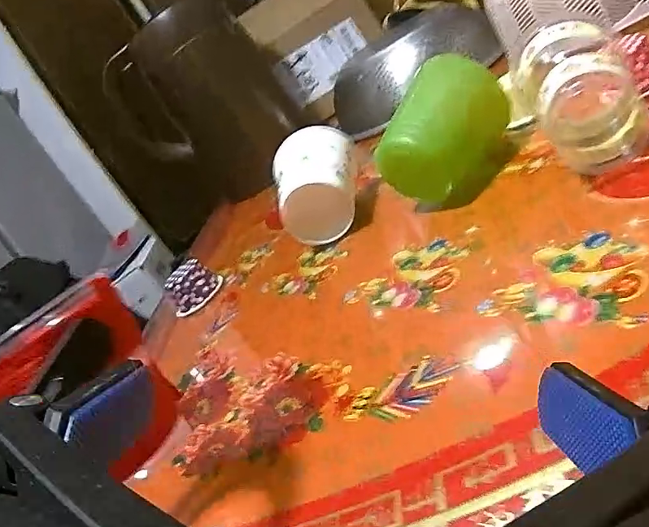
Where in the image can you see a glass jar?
(586,104)

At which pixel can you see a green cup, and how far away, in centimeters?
(441,139), 34.4 centimeters

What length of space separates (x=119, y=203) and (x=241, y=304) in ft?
5.296

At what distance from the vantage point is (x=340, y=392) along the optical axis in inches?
10.97

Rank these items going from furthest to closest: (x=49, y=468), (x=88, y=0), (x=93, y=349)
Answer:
(x=88, y=0)
(x=93, y=349)
(x=49, y=468)

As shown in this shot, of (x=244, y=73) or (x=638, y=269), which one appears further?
(x=244, y=73)

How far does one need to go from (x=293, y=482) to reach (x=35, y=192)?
1661mm

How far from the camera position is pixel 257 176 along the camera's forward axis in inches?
28.22

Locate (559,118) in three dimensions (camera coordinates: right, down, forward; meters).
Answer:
(0.112, -0.068, 0.268)

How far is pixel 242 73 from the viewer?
0.688 m

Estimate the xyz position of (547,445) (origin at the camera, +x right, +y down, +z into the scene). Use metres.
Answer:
(0.071, 0.060, 0.181)

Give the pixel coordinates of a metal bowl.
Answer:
[403, 62]

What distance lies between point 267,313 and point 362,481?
7.87 inches

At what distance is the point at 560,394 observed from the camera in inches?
4.60

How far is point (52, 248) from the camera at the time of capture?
1570mm

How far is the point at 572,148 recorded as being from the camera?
0.888 feet

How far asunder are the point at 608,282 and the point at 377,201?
0.248 metres

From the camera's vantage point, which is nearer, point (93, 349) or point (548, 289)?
point (93, 349)

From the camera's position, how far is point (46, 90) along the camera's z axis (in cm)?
127.3

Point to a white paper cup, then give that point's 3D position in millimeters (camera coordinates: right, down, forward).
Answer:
(315, 185), at (-6, -53, 408)

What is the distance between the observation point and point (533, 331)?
228 millimetres
